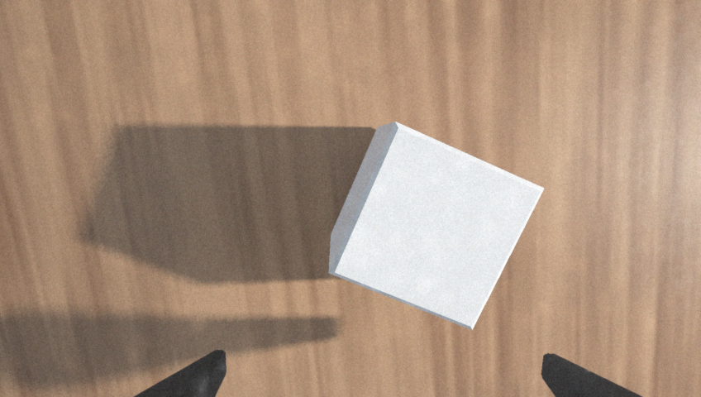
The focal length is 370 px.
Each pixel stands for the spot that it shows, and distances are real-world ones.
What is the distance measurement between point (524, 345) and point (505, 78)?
0.09m

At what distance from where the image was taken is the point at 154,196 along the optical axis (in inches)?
4.73

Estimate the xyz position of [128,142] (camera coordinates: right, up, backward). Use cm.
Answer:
(-7.1, 1.8, -11.7)

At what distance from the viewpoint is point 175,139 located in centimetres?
11.8

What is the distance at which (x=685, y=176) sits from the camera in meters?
0.13

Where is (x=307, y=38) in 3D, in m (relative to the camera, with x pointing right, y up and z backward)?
(-0.013, 0.050, -0.114)

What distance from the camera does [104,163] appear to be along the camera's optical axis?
0.12 m

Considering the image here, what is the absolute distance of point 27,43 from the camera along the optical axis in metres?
0.11

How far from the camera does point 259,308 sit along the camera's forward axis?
128mm

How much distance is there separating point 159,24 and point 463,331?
142mm

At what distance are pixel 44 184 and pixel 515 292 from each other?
161mm

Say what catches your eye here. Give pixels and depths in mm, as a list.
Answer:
- cube [429, 224]: 85 mm

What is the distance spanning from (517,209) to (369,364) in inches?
3.17

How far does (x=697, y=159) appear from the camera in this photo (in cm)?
12.5

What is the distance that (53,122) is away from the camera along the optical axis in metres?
0.12
